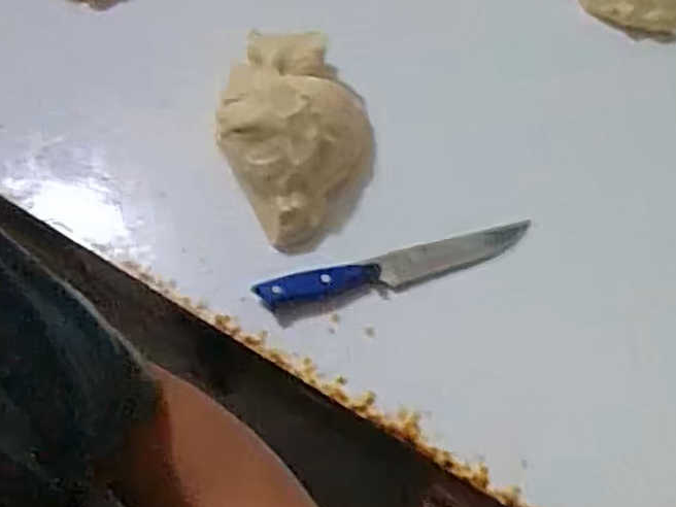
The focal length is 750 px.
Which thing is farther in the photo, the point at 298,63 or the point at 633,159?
the point at 633,159

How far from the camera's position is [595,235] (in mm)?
940

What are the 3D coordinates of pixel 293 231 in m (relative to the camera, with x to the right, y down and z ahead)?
(-0.041, -0.020, 0.692)

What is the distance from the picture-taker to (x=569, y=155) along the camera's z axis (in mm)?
893

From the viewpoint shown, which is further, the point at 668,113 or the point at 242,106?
the point at 668,113

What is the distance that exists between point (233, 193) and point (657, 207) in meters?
0.514

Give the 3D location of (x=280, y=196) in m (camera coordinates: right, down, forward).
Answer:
(-0.051, -0.051, 0.671)

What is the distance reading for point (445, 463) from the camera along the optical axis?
61.9 cm

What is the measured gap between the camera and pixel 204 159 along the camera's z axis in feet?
2.434

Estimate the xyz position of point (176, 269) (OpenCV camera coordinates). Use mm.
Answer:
(-151, 15, 703)

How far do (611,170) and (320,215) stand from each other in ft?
1.296

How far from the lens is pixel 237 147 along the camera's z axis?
26.78 inches

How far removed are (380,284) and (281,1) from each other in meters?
0.431

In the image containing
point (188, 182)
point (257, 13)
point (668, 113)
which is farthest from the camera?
point (257, 13)

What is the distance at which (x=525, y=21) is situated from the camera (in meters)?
0.836

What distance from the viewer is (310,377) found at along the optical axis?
0.651 m

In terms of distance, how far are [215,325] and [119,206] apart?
15.2 centimetres

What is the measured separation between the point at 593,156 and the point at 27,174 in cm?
62.3

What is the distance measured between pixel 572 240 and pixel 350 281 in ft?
1.304

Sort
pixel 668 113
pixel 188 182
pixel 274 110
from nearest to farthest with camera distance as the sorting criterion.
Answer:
pixel 274 110 → pixel 188 182 → pixel 668 113

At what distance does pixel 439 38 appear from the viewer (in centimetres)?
86.7

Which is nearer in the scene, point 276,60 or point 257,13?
point 276,60

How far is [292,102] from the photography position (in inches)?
26.37
